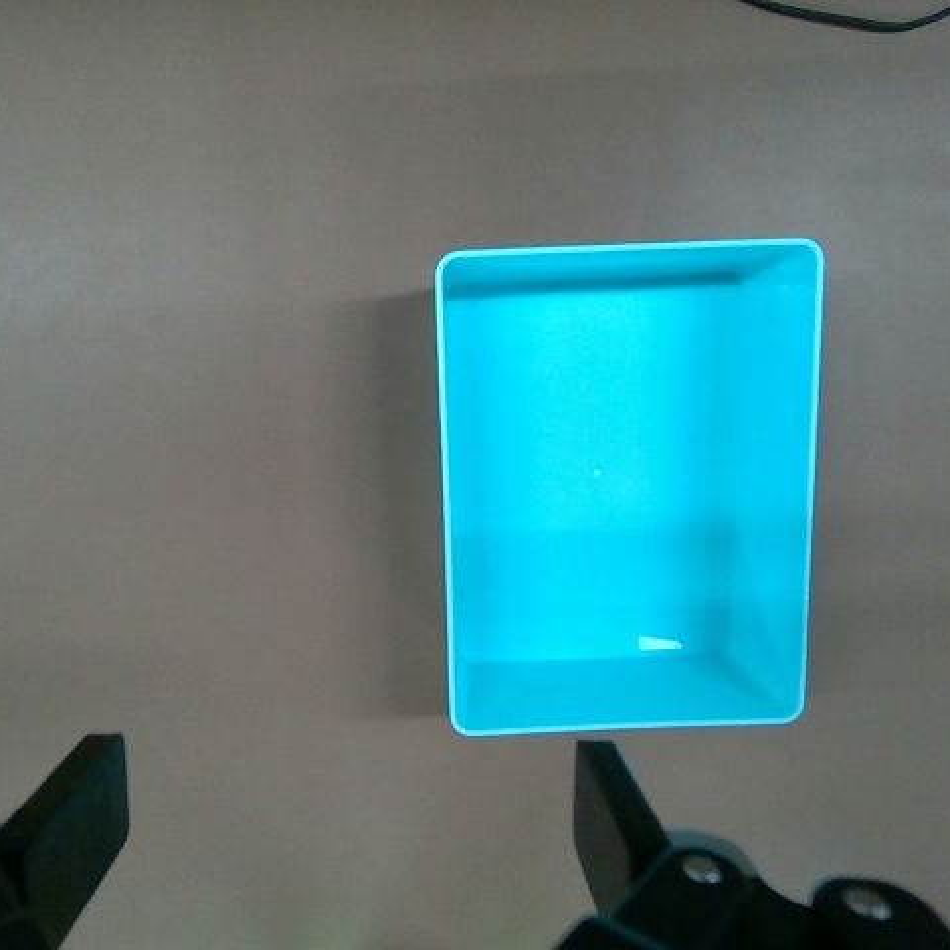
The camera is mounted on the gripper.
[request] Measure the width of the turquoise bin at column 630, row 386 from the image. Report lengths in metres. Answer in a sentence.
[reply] The width of the turquoise bin at column 630, row 386 is 0.252 m.
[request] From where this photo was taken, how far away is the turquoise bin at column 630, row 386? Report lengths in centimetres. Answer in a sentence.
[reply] Measured from the camera, the turquoise bin at column 630, row 386 is 57.4 cm away.
